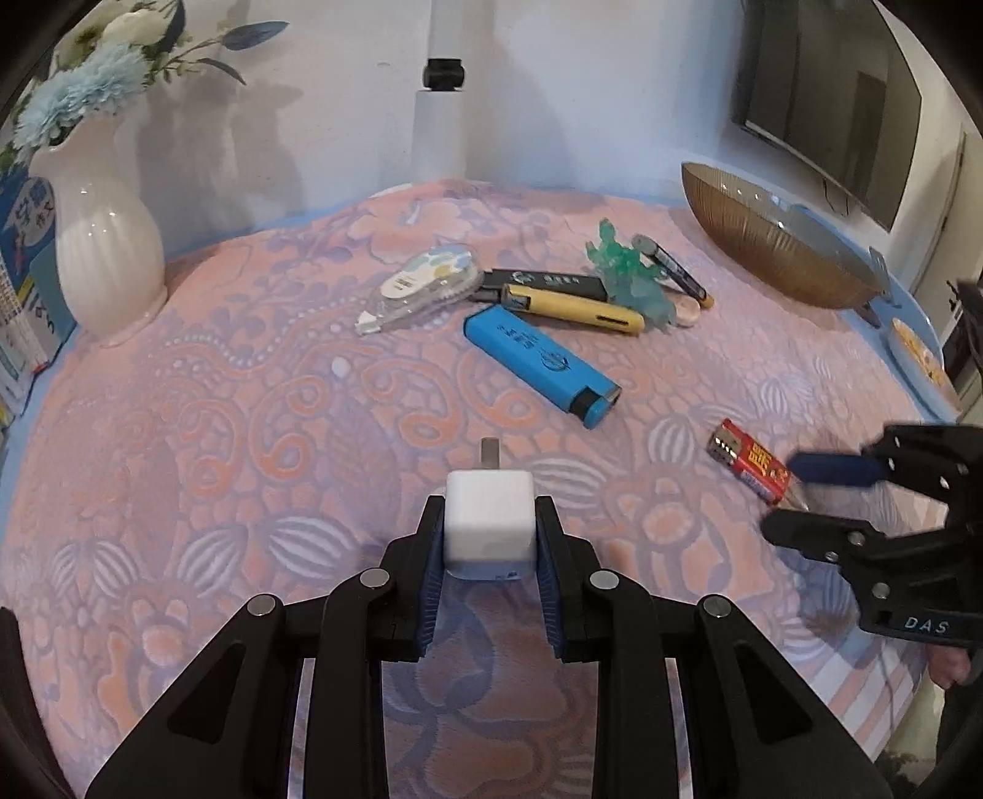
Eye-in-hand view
### Does the white plug adapter miss out on being the less distant of it and the yellow lighter from the lens?
no

### A crop window starts centred on the image; to move it farther from the pink patterned cloth seen at (227, 456), should it slide right or left?
right

